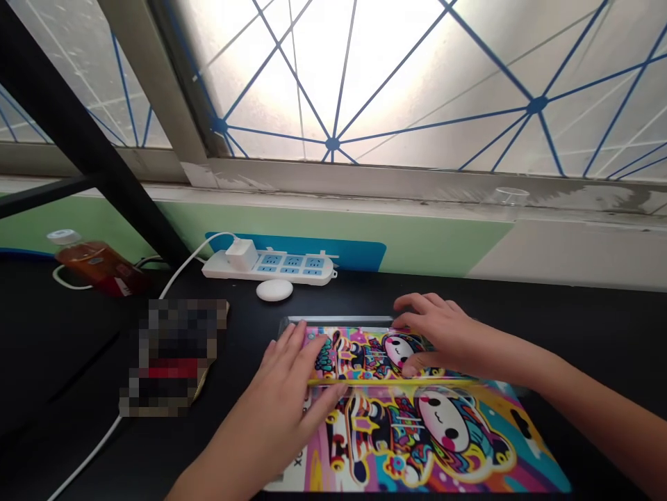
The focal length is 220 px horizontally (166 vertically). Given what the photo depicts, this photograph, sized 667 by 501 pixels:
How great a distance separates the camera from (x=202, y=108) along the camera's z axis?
0.999ft

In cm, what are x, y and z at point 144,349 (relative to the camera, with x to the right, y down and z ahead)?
(-21.5, 14.9, 24.9)

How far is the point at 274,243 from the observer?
1.429 ft

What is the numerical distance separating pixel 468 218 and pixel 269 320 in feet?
1.288

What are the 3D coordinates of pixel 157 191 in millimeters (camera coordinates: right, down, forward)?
(-316, -139, 389)

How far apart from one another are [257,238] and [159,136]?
11.12 inches

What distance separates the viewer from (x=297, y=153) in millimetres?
351

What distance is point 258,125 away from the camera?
0.318 metres

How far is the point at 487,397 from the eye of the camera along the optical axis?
10.55 inches

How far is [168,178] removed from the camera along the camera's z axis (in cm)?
43.2

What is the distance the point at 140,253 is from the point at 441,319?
1.946ft

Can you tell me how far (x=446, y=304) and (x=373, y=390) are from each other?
0.166 metres

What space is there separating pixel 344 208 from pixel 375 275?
206 mm

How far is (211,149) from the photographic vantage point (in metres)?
0.352

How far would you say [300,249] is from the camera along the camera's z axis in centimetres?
44.2

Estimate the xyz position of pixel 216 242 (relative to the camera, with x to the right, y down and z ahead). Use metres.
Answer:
(-0.240, -0.022, 0.448)

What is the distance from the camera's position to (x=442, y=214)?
14.06 inches
